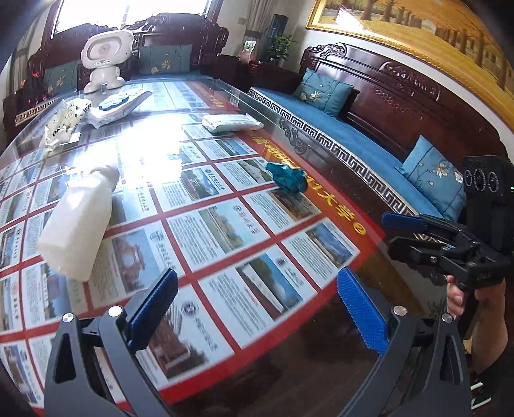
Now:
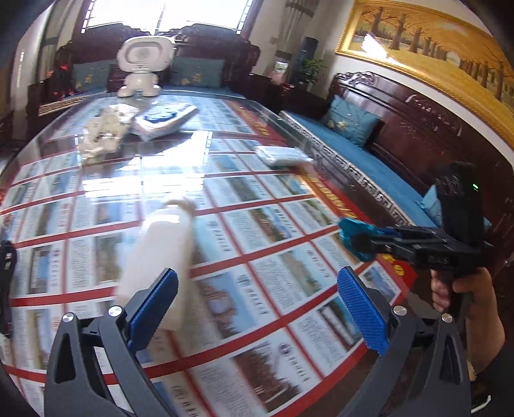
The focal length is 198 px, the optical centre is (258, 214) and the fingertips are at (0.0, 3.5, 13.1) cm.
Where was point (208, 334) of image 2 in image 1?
[117, 287]
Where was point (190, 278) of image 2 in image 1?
[109, 236]
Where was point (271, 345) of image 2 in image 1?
[174, 303]
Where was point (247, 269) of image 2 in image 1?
[163, 225]
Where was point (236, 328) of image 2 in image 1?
[141, 282]
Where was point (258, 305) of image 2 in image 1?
[167, 260]
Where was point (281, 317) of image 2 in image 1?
[189, 273]
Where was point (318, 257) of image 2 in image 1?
[247, 212]
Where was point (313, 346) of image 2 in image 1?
[226, 308]
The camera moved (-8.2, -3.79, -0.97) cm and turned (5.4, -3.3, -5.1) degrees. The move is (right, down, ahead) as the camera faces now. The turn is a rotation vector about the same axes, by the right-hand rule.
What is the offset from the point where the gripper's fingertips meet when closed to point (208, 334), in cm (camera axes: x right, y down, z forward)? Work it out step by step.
Same point in image 1: (117, 287)
Lens distortion: too large to triangulate
Estimated depth ≈ 14.6 cm
Right of the camera ≈ -4.3 cm
Down from the camera ≈ 10.5 cm
From the fingertips = (right, down, depth) − fingertips = (-4.3, 10.5, 14.6) − (0.0, 3.5, 13.1) = (-4.3, 7.0, 1.5) cm
Between the fingers? no
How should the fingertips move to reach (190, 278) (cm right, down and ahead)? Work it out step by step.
Same point in image 1: (109, 236)
Lens distortion: too large to triangulate
Estimated depth ≈ 18.2 cm
Right of the camera ≈ -6.7 cm
Down from the camera ≈ 6.4 cm
From the fingertips = (right, down, depth) − fingertips = (-6.7, 6.4, 18.2) − (0.0, 3.5, 13.1) = (-6.7, 2.9, 5.1) cm
Between the fingers? no
